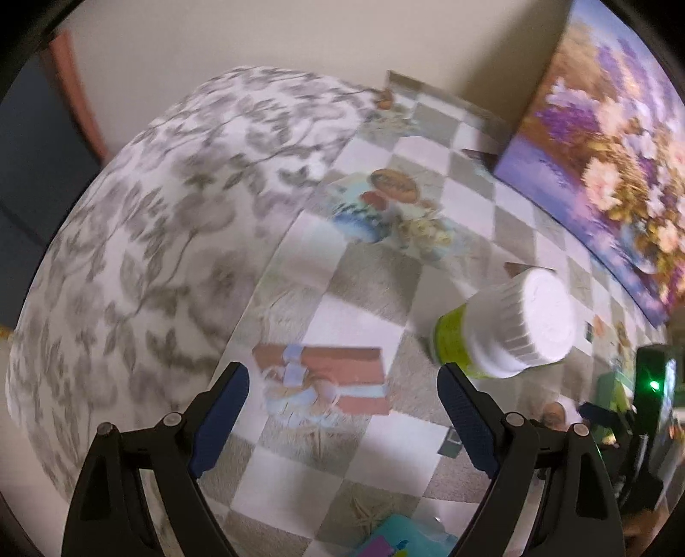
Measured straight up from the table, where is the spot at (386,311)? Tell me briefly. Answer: Its height is 0 millimetres.
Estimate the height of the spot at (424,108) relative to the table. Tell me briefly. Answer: It's 19 millimetres up.
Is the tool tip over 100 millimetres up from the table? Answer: No
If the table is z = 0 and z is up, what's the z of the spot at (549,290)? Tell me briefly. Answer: Its height is 103 millimetres.
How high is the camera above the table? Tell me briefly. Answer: The camera is at 189 millimetres.
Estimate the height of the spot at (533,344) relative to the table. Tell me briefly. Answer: Its height is 101 millimetres.
